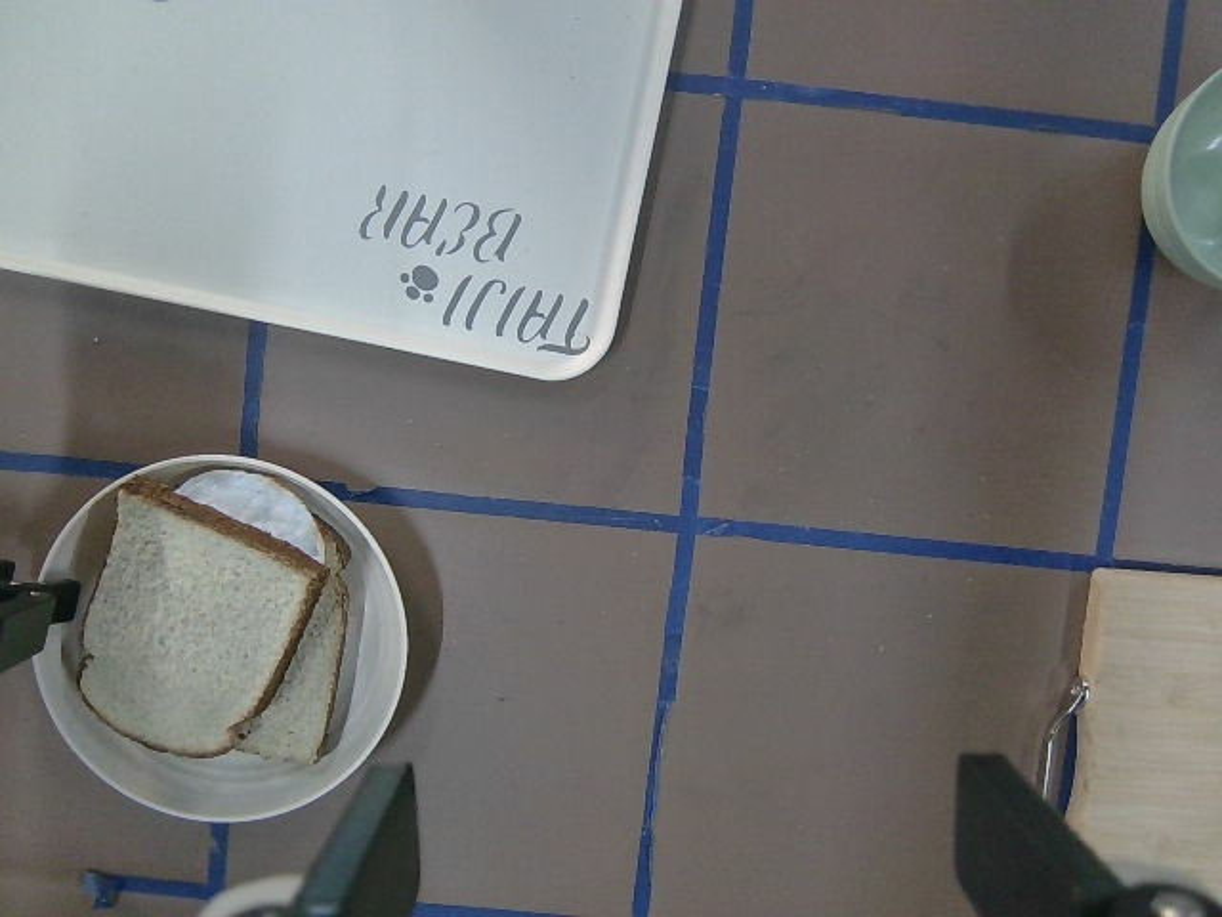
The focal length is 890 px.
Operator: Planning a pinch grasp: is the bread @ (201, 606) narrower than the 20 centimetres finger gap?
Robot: Yes
